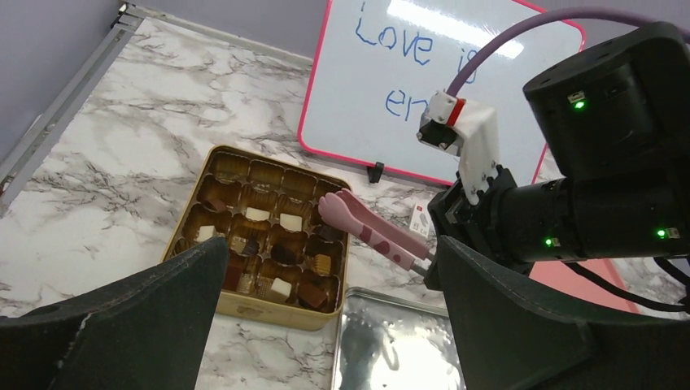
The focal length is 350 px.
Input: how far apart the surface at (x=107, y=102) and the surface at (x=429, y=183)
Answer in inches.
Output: 19.3 inches
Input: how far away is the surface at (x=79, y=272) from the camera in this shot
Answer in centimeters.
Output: 34.4 centimeters
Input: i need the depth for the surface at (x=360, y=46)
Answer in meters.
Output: 0.497 meters
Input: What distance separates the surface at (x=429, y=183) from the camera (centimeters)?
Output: 60.4 centimeters
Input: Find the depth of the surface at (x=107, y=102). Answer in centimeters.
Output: 46.5 centimeters
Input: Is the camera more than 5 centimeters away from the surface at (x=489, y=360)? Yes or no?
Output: Yes
